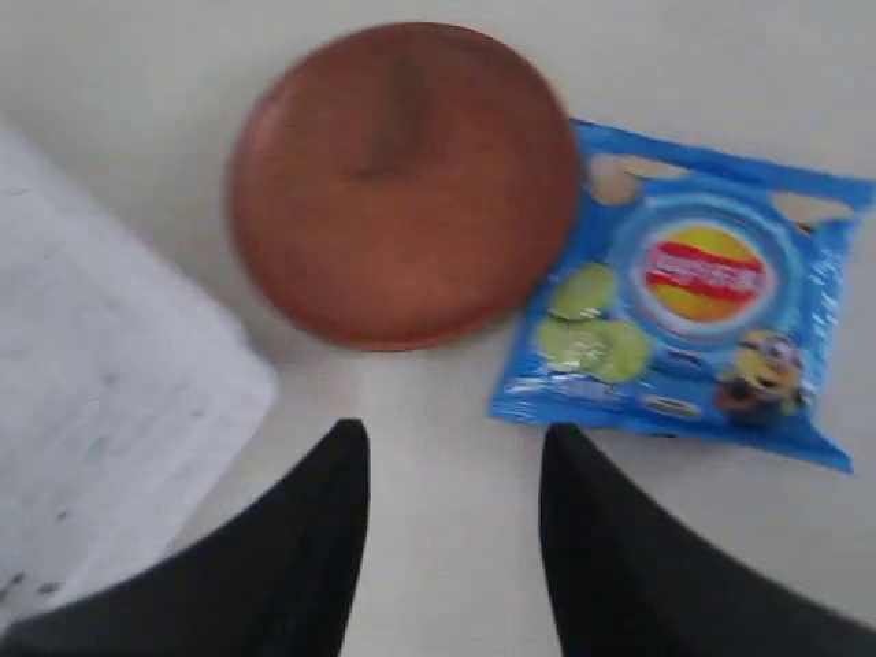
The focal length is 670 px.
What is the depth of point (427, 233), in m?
0.29
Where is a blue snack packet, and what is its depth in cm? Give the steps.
Location: (682, 315)
Edges: (671, 433), (713, 151)
Size in pixels = sqrt((713 - 671)^2 + (433 - 151)^2) = 285 px
Actual size: about 11.7 cm
Distance from the camera = focal length * actual size / size in pixels = 670 * 11.7 / 285 = 27.5 cm
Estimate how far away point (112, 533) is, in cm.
26.9
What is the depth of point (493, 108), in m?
0.30
